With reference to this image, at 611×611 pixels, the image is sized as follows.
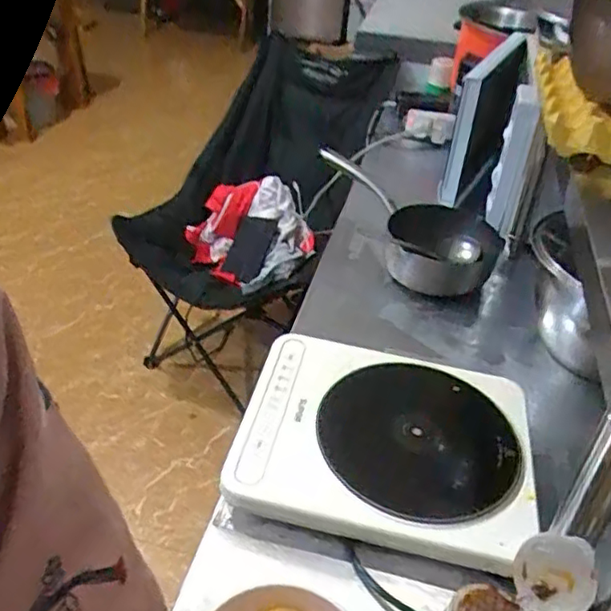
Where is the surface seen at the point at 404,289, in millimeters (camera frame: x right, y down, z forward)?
(153, -24, 966)

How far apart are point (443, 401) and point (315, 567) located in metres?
0.236

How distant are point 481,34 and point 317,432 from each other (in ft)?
3.388

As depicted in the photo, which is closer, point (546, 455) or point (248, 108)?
point (546, 455)

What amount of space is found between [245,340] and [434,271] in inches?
43.80

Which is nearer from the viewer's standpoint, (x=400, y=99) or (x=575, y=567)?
(x=575, y=567)

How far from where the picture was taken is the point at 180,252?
1714 mm

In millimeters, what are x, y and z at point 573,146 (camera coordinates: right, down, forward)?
(305, -181, 711)

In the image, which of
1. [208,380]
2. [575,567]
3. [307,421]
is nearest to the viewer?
[575,567]

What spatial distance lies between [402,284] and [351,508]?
450 millimetres

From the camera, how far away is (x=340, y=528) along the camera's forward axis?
58.9 cm

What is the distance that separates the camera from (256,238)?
1695 millimetres

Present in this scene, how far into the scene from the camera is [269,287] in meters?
1.613

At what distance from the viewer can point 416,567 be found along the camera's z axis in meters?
0.587

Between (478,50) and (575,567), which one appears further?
(478,50)

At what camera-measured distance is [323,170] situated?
1.588 m

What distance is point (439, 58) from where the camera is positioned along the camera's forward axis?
153.5 centimetres

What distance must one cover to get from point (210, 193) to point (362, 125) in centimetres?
50.0

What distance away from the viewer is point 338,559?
58.4 centimetres

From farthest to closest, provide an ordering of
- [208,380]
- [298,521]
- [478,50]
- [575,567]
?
[208,380] > [478,50] > [298,521] > [575,567]

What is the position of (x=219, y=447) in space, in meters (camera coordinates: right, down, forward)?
(-0.213, 0.351, 1.543)

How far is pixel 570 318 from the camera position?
813 millimetres

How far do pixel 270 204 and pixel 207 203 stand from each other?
0.195m
